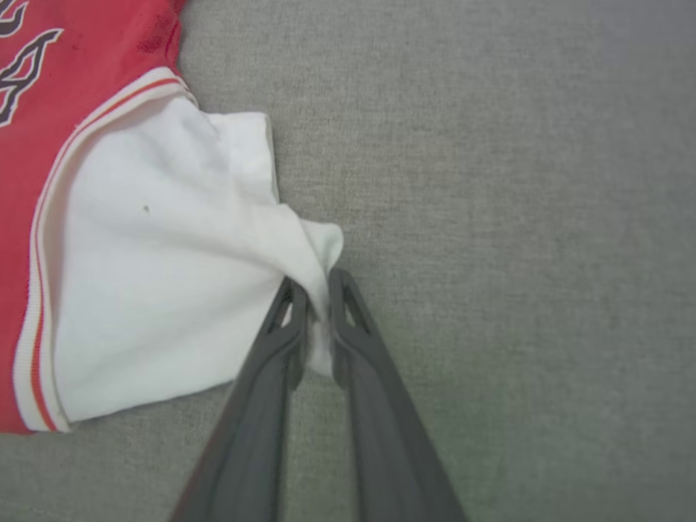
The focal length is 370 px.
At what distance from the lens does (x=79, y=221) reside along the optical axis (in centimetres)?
13.3

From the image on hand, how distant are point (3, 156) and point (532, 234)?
231 mm

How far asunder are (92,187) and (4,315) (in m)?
0.065

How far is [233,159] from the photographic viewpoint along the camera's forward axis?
14.2 centimetres

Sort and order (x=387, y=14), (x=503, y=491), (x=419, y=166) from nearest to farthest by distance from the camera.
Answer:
(x=503, y=491), (x=419, y=166), (x=387, y=14)

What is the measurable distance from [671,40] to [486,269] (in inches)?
5.99

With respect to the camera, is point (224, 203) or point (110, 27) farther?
point (110, 27)

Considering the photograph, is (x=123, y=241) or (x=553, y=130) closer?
(x=123, y=241)

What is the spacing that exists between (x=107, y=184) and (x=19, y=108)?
0.297 feet

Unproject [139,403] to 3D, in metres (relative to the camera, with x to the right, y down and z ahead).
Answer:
(-0.080, 0.055, 0.133)

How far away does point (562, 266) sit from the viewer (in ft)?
0.462

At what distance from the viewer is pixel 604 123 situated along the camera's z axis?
0.520 feet

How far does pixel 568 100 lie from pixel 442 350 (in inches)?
4.78

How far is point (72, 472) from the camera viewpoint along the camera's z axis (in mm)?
131

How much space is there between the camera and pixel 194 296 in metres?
0.125

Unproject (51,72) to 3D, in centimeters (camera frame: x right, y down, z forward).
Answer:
(-15.2, -9.7, 16.8)

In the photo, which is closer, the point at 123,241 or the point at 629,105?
the point at 123,241

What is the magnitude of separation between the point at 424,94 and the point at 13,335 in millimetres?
198

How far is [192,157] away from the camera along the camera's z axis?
0.138 meters

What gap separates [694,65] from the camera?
0.171 m

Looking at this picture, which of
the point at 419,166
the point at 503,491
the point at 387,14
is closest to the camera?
the point at 503,491

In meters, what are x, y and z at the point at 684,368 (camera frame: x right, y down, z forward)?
(0.115, 0.037, 0.131)

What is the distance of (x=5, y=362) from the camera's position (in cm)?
12.7
